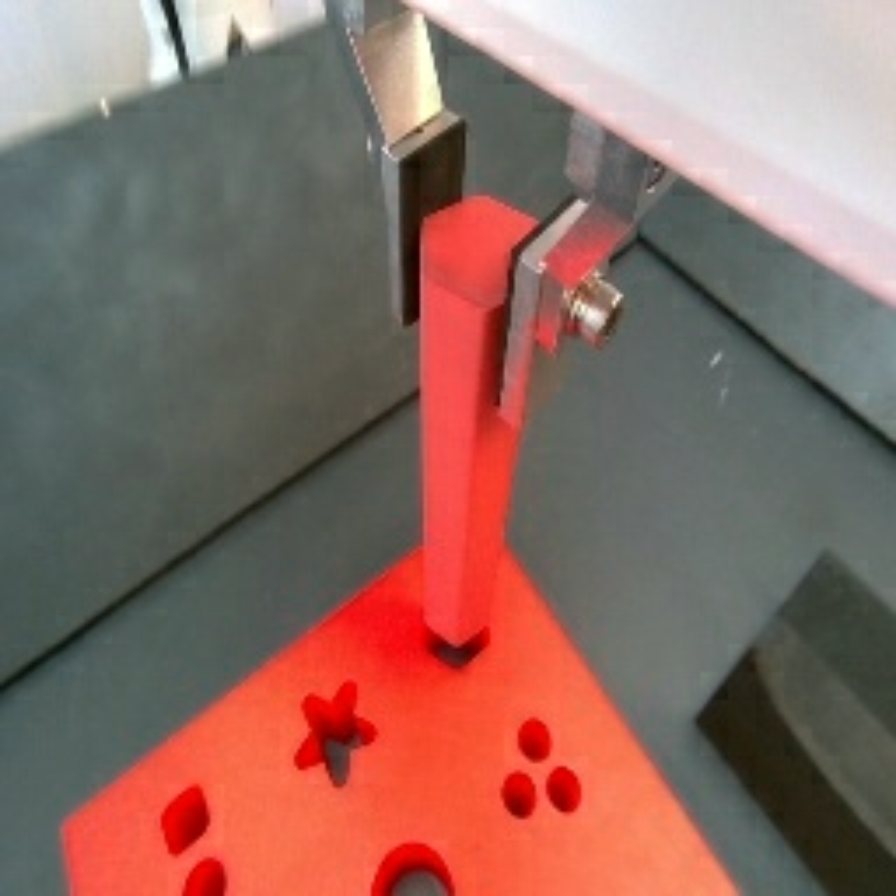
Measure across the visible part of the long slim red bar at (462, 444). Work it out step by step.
True size ≈ 14.3 cm
Opposite edges: (448, 638), (481, 198)
Size in pixels = √((481 - 448)² + (638 - 198)²) = 441 px
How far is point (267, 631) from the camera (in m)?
0.333
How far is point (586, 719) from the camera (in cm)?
25.5
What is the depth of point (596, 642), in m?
0.326
